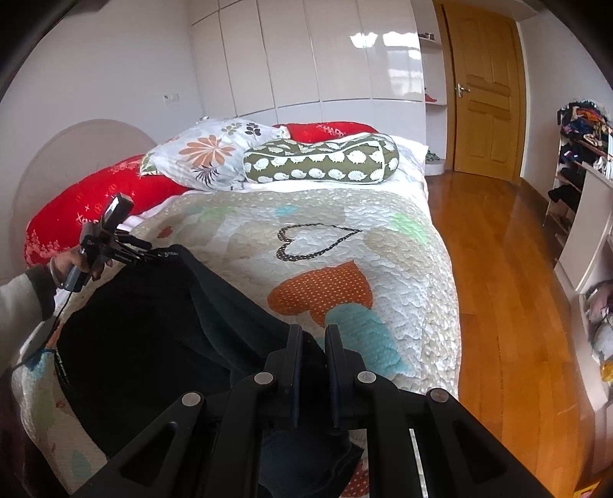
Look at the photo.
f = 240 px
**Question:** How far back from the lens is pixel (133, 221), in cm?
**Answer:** approximately 60.7 centimeters

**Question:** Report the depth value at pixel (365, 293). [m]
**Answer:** approximately 0.253 meters

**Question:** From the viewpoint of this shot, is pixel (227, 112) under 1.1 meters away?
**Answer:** nope

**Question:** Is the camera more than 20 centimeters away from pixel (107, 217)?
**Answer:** yep

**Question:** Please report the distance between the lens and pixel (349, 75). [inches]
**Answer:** approximately 53.6 inches

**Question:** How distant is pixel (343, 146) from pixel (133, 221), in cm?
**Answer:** approximately 67.8 centimeters

